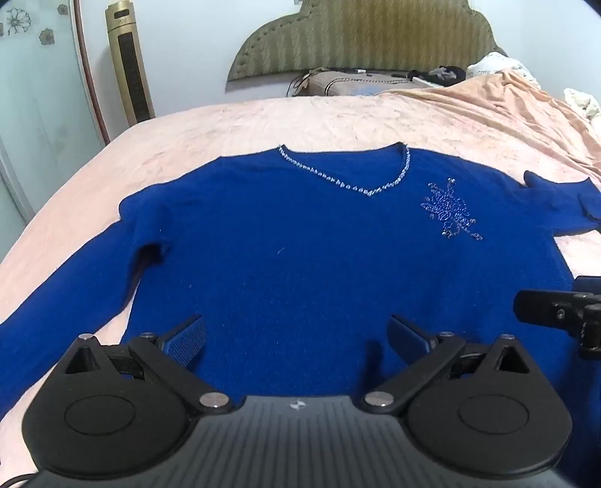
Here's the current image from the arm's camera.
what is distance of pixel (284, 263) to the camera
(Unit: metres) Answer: About 0.223 m
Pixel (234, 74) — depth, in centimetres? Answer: About 117.2 cm
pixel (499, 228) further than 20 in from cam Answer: No
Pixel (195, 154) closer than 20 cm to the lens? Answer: No
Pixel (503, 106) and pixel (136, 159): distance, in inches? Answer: About 35.7 in
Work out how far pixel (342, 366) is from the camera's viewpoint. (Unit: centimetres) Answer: About 15.8 cm
